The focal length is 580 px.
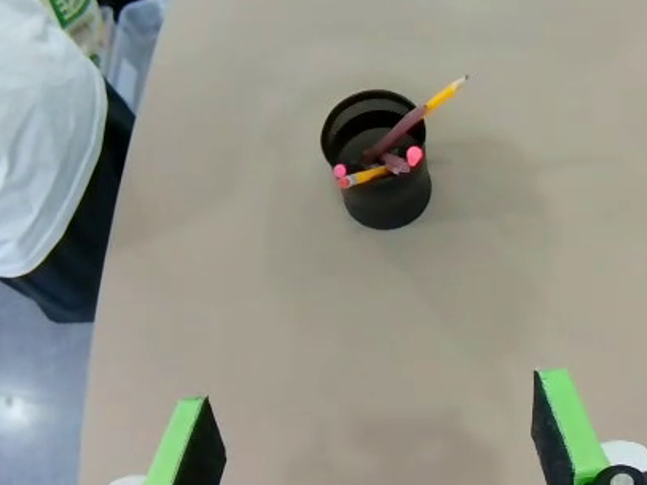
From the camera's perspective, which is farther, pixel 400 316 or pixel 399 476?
pixel 400 316

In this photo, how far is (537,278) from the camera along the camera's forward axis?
0.47m

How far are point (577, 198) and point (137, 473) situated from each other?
18.79 inches

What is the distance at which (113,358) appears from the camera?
1.758ft

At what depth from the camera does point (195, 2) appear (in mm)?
673

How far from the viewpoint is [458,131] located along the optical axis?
53.7 centimetres

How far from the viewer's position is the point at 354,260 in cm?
51.7

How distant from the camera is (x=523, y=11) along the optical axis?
0.57 meters

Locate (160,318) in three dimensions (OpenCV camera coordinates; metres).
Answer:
(-0.157, 0.072, 0.539)

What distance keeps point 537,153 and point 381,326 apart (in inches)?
8.53

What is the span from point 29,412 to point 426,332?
1.58m

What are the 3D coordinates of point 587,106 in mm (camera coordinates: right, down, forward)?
(258, -134, 517)

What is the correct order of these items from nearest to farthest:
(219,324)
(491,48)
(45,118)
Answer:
(219,324)
(491,48)
(45,118)

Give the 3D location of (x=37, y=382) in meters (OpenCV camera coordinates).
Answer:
(-0.901, 0.434, 1.631)

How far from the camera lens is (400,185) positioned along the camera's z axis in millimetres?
448

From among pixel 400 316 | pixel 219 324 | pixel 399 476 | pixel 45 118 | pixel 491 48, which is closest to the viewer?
pixel 399 476

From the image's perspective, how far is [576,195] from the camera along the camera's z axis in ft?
1.61

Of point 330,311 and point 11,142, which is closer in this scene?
point 330,311

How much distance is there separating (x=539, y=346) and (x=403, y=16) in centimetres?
37.7

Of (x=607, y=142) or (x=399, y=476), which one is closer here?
(x=399, y=476)

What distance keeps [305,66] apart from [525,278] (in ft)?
1.05

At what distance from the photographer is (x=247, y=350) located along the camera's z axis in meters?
0.51

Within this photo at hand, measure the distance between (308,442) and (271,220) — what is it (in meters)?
0.21
